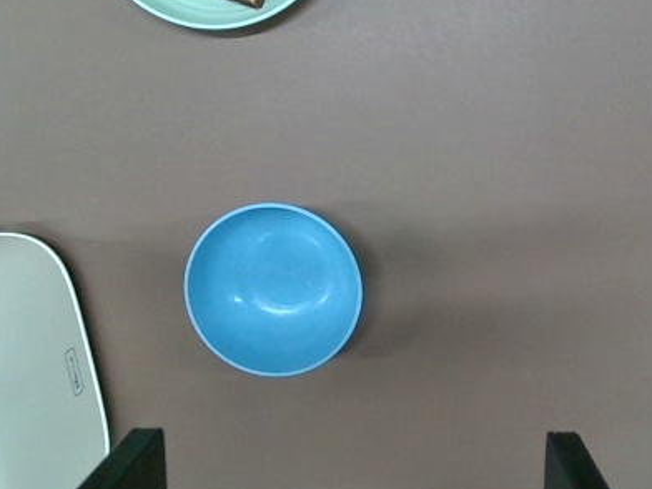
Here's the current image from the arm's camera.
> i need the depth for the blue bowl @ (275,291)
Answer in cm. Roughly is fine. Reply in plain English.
Looks like 54 centimetres.
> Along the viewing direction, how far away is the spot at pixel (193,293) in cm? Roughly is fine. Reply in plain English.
It's roughly 51 centimetres from the lens.
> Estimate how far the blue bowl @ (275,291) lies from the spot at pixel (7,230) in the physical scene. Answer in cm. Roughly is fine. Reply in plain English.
Looks like 23 centimetres.
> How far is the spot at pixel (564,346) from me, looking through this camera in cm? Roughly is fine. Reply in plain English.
It's 53 centimetres away.
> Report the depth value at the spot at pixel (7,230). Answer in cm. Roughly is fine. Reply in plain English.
57 centimetres or so.
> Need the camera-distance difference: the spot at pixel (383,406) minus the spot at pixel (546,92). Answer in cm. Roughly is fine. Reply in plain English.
Just about 8 centimetres.
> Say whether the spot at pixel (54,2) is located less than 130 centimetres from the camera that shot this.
Yes
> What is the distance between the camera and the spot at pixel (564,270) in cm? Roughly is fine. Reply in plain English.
The spot at pixel (564,270) sits about 51 centimetres away.
